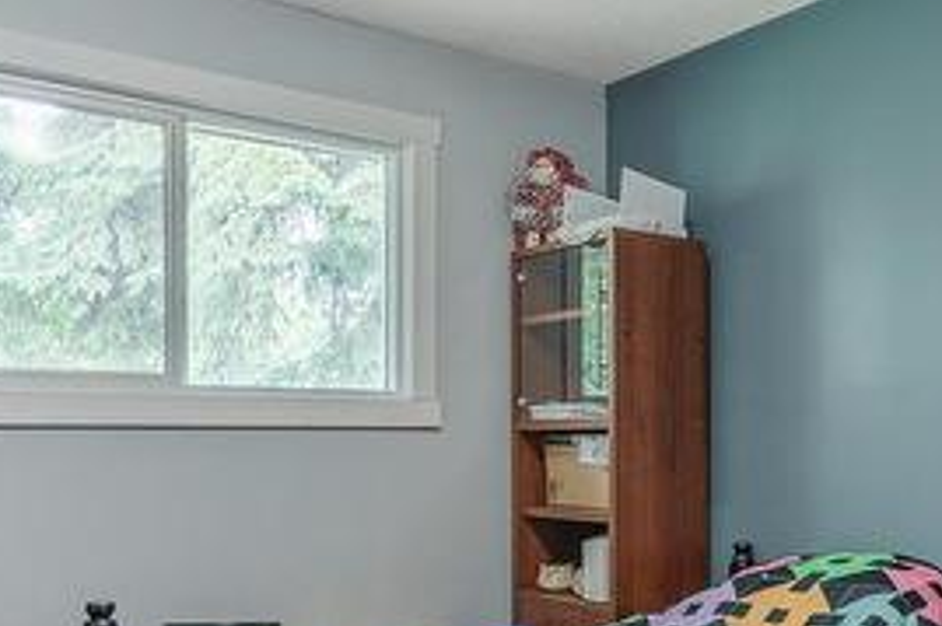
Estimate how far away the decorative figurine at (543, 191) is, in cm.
384.0
